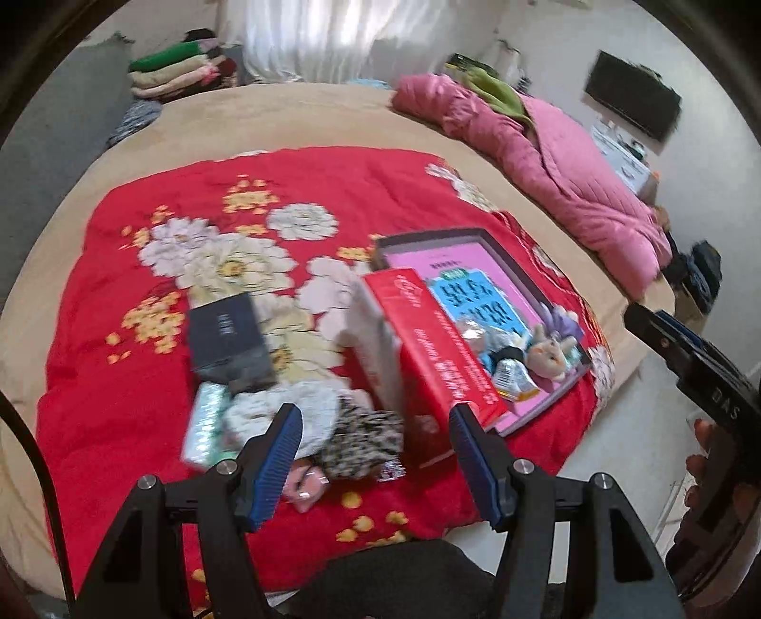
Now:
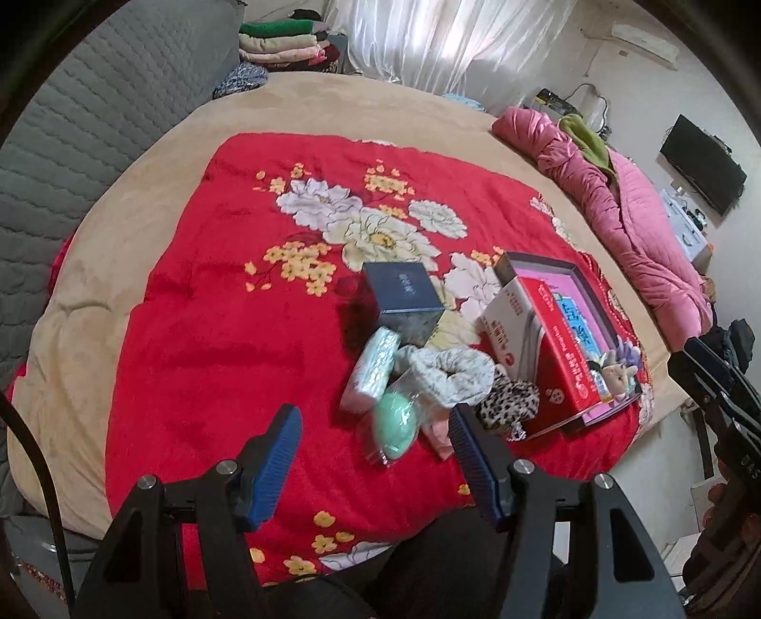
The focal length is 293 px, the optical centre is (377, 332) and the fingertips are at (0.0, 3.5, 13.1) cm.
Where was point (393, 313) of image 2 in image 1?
[211, 365]
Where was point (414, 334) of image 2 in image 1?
[253, 377]
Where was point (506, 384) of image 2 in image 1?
[355, 421]
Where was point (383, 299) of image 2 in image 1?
[199, 351]
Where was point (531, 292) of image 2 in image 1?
[383, 291]
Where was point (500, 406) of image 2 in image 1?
[343, 452]
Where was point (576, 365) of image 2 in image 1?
[456, 376]
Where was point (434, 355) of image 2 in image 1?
[263, 401]
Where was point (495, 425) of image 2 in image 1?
[338, 476]
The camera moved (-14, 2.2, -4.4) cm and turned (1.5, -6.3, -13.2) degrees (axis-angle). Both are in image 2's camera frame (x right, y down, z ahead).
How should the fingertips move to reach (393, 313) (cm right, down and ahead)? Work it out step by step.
Same point in image 1: (211, 365)
Lens distortion: too large to triangulate
Depth by eye ≈ 28.2 cm
Right of the camera = (x − centre x) × depth ÷ focal length = (393 − 377) × 28.2 ÷ 293 = 1.5 cm
Down from the camera = (y − centre y) × depth ÷ focal length = (313 − 332) × 28.2 ÷ 293 = -1.8 cm
From the fingertips = (right, down, depth) − fingertips = (1.5, -1.8, 28.2) − (0.0, 3.5, 13.1) = (1.5, -5.3, 15.1) cm
Between the fingers? no
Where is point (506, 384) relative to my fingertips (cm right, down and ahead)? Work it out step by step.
Same point in image 1: (355, 421)
Lens distortion: too large to triangulate
Depth by eye ≈ 27.2 cm
Right of the camera ≈ 13.0 cm
Down from the camera ≈ 5.3 cm
From the fingertips = (right, down, depth) − fingertips = (13.0, 5.3, 27.2) − (0.0, 3.5, 13.1) = (13.0, 1.8, 14.1) cm
Between the fingers? no
